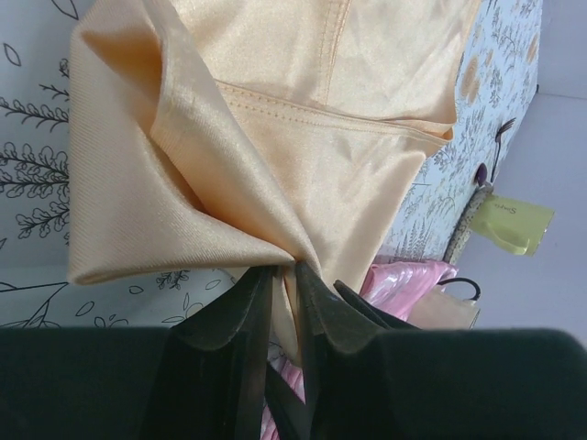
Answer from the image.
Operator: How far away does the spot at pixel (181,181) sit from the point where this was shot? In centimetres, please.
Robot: Around 12.2 cm.
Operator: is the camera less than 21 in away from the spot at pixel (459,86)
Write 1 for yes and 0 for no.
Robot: 1
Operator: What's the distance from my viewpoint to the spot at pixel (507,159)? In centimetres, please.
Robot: I'd estimate 79.3 cm.
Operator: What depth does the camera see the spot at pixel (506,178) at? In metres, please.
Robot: Somewhere near 0.791 m.
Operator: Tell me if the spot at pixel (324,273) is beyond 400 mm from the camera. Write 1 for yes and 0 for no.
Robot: 0
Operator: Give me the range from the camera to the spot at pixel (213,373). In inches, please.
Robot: Roughly 1.8 in.
